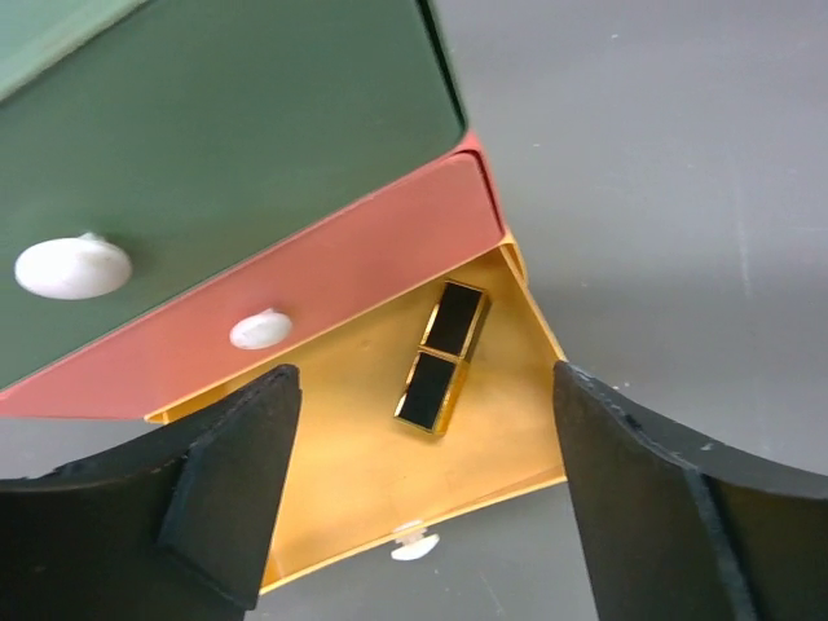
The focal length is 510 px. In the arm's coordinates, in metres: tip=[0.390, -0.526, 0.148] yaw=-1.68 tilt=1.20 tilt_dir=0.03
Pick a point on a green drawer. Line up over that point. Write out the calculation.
Green drawer: pixel (232, 142)
Going straight down, the gripper lands at: (502, 416)
Offset right in the picture ≈ -0.014 m
Offset up in the picture ≈ 0.035 m
Picture right, in the arm's axes = (cos(yaw), sin(yaw)) = (cos(-1.68), sin(-1.68)) = (-0.109, -0.994)
Picture up, in the arm's axes = (-sin(yaw), cos(yaw)) = (0.994, -0.109)
Move = offset right · picture right + offset up · picture up = -0.014 · (-0.109, -0.994) + 0.035 · (0.994, -0.109) = (0.036, 0.010) m
Goal = tip + move = (0.390, -0.526) + (0.036, 0.010) = (0.426, -0.516) m
Distance to move = √(0.036² + 0.010²) = 0.037 m
Lined up to begin with (within 0.02 m)? 0.037 ≥ 0.02, so no
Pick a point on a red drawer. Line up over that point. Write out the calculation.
Red drawer: pixel (364, 259)
Going straight down, the gripper lands at: (502, 416)
Offset right in the picture ≈ -0.019 m
Offset up in the picture ≈ 0.039 m
Picture right, in the arm's axes = (cos(yaw), sin(yaw)) = (cos(-1.68), sin(-1.68)) = (-0.109, -0.994)
Picture up, in the arm's axes = (-sin(yaw), cos(yaw)) = (0.994, -0.109)
Move = offset right · picture right + offset up · picture up = -0.019 · (-0.109, -0.994) + 0.039 · (0.994, -0.109) = (0.041, 0.015) m
Goal = tip + move = (0.390, -0.526) + (0.041, 0.015) = (0.431, -0.511) m
Distance to move = √(0.041² + 0.015²) = 0.044 m
Lined up to begin with (within 0.02 m)? 0.044 ≥ 0.02, so no
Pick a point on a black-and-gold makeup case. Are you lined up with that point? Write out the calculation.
Black-and-gold makeup case: pixel (439, 356)
Going straight down, the gripper lands at: (502, 416)
Offset right in the picture ≈ -0.024 m
Offset up in the picture ≈ 0.027 m
Picture right, in the arm's axes = (cos(yaw), sin(yaw)) = (cos(-1.68), sin(-1.68)) = (-0.109, -0.994)
Picture up, in the arm's axes = (-sin(yaw), cos(yaw)) = (0.994, -0.109)
Move = offset right · picture right + offset up · picture up = -0.024 · (-0.109, -0.994) + 0.027 · (0.994, -0.109) = (0.029, 0.021) m
Goal = tip + move = (0.390, -0.526) + (0.029, 0.021) = (0.419, -0.505) m
Distance to move = √(0.029² + 0.021²) = 0.036 m
Lined up (within 0.02 m)? 0.036 ≥ 0.02, so no
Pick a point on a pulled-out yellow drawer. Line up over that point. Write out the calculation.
Pulled-out yellow drawer: pixel (325, 493)
Going straight down, the gripper lands at: (502, 416)
Offset right in the picture ≈ -0.096 m
Offset up in the picture ≈ -0.038 m
Picture right, in the arm's axes = (cos(yaw), sin(yaw)) = (cos(-1.68), sin(-1.68)) = (-0.109, -0.994)
Picture up, in the arm's axes = (-sin(yaw), cos(yaw)) = (0.994, -0.109)
Move = offset right · picture right + offset up · picture up = -0.096 · (-0.109, -0.994) + (-0.038) · (0.994, -0.109) = (-0.027, 0.100) m
Goal = tip + move = (0.390, -0.526) + (-0.027, 0.100) = (0.363, -0.426) m
Distance to move = √((-0.027)² + 0.100²) = 0.104 m
Lined up to begin with (within 0.02 m)? 0.104 ≥ 0.02, so no
